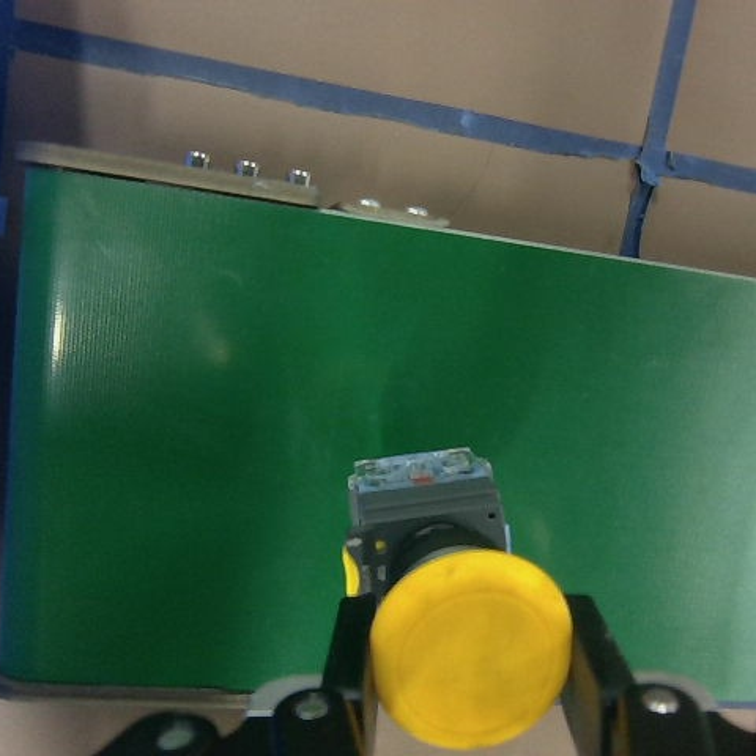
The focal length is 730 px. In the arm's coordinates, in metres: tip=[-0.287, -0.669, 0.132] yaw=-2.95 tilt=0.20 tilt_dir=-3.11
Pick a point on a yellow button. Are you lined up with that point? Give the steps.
Yellow button: pixel (471, 633)
Spot straight below the gripper: (464, 642)
Offset right in the picture ≈ -0.005 m
Offset up in the picture ≈ 0.016 m
Picture right, in the arm's axes = (cos(yaw), sin(yaw)) = (cos(-2.95), sin(-2.95)) = (-0.982, -0.190)
Picture up, in the arm's axes = (-sin(yaw), cos(yaw)) = (0.190, -0.982)
Move = offset right × picture right + offset up × picture up = -0.005 × (-0.982, -0.190) + 0.016 × (0.190, -0.982) = (0.008, -0.015) m
Target = tip + move = (-0.287, -0.669) + (0.008, -0.015) = (-0.279, -0.684) m
Distance to move = √(0.008² + (-0.015)²) = 0.017 m
Lined up (within 0.02 m)? 0.017 < 0.02, so yes
